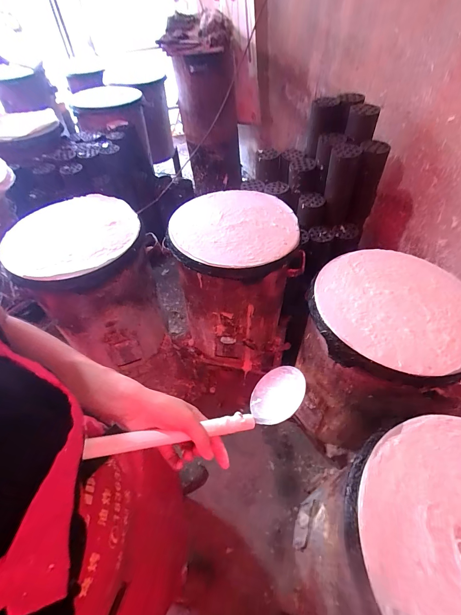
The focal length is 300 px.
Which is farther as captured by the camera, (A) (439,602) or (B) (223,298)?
(B) (223,298)

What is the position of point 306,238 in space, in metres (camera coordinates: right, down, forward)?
(0.291, -0.265, 1.138)

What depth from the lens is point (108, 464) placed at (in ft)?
1.28

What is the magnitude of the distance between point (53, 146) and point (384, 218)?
156.8cm

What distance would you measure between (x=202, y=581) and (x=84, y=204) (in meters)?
1.29

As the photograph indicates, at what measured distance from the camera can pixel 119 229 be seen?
86.6cm

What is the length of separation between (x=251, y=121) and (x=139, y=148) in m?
0.74

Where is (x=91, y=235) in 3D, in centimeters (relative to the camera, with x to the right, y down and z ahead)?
(-39.3, -20.5, 83.9)

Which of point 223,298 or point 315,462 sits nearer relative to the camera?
point 223,298

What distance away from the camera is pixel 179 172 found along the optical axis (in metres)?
2.29

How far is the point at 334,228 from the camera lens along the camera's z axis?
1.11 m

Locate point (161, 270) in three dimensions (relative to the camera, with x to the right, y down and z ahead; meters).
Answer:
(-0.414, -0.223, 1.779)

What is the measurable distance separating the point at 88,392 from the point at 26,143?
1.58 metres

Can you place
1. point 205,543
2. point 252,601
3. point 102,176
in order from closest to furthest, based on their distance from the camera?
point 252,601 < point 205,543 < point 102,176

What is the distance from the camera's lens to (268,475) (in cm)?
114.5

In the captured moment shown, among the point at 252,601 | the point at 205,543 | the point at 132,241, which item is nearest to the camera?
the point at 132,241

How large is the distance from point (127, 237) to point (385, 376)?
729mm

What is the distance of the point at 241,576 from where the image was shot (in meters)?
0.99

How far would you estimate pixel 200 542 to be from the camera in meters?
1.05

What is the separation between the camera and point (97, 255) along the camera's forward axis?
0.79 meters

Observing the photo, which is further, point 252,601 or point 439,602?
point 252,601

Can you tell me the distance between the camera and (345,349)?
62.0 cm

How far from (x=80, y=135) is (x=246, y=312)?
4.298 feet
